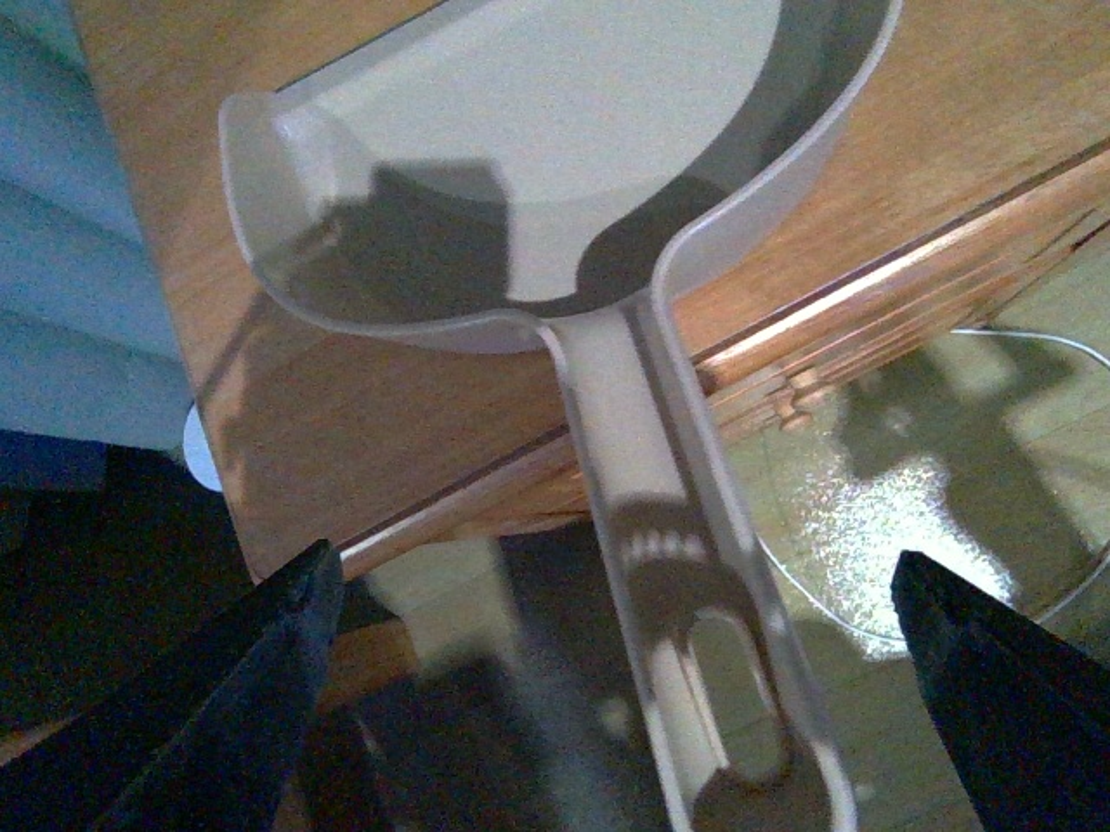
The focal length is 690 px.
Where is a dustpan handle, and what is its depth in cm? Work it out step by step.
Location: (684, 555)
Endpoints: (617, 603), (762, 555)
Size in pixels = sqrt((762 - 617)^2 + (603 - 555)^2) = 153 px
Actual size: about 3.0 cm
Depth = focal length * actual size / size in pixels = 690 * 3.0 / 153 = 13.5 cm
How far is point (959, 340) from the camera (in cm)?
61.9
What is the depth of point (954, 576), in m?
0.089
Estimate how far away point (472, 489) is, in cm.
24.7
